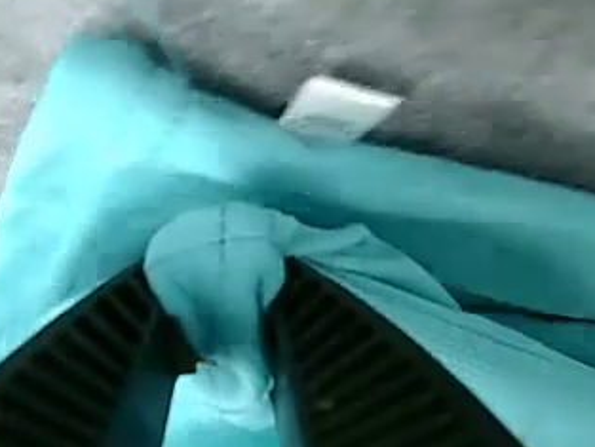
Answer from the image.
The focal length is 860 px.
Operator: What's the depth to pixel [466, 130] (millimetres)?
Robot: I'd estimate 146 millimetres.
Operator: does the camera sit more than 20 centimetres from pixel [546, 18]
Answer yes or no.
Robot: no
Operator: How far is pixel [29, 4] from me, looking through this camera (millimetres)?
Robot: 125 millimetres.
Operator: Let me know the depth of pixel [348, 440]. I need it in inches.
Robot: I'd say 3.7 inches.
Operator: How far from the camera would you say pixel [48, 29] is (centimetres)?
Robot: Roughly 12.9 centimetres from the viewpoint.
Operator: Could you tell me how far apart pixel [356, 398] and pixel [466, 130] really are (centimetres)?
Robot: Close to 6.3 centimetres.
